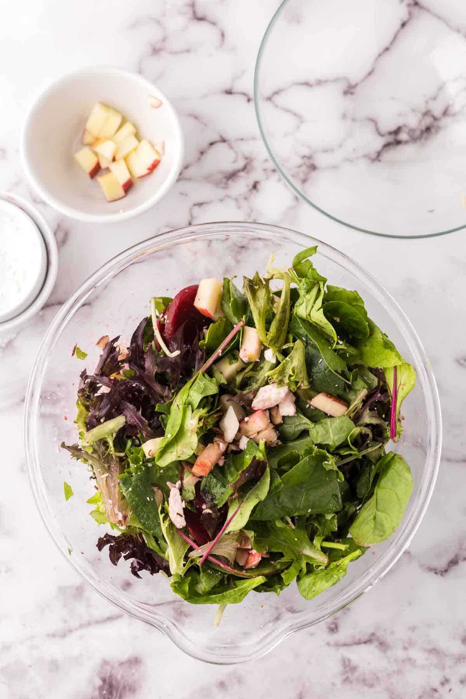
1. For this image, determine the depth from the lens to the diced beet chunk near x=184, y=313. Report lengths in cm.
Approximately 50.7 cm.
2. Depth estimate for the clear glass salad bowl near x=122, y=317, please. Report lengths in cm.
Approximately 55.5 cm.
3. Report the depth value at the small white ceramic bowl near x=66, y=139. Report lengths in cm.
Approximately 59.2 cm.
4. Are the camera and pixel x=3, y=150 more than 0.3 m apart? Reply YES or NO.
YES.
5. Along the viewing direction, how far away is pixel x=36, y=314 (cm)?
Approximately 58.5 cm.
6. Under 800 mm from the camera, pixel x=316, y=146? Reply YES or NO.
YES.
